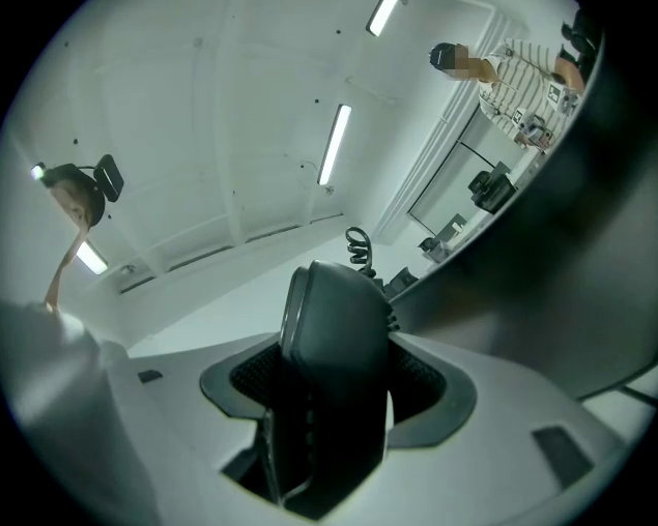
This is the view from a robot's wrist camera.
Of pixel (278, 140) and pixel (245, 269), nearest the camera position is pixel (278, 140).
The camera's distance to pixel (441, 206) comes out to 8.8 feet.
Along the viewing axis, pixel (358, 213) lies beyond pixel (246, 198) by 5.5 feet.
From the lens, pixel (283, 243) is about 9.9 feet away.
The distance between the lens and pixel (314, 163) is 8.6 feet.
